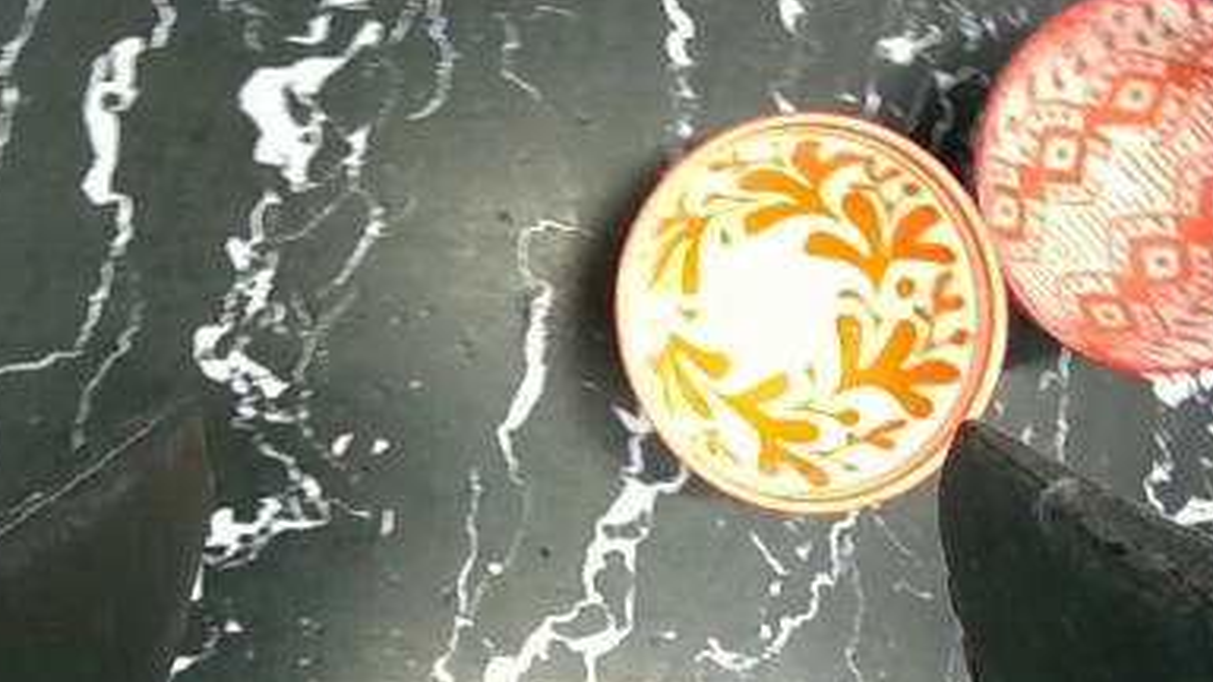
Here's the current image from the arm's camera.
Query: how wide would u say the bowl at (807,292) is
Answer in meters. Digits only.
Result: 0.115
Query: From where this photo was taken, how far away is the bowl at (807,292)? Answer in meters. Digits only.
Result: 0.396
